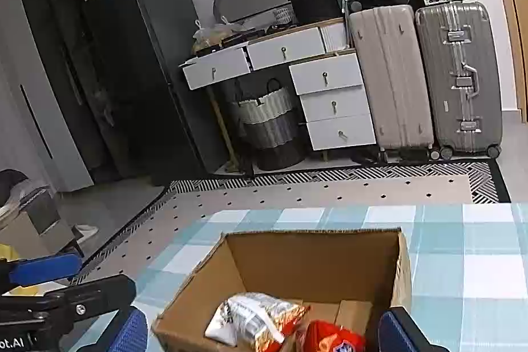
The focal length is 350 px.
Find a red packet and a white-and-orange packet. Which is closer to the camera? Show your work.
Red packet: pixel (330, 346), depth ≈ 25.8 cm
White-and-orange packet: pixel (256, 320), depth ≈ 32.1 cm
Comparison: 25.8 < 32.1
Closer: red packet
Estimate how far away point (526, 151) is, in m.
1.356
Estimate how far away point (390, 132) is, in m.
1.598
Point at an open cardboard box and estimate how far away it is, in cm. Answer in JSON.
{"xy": [304, 235], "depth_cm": 34.4}
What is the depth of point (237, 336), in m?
0.333
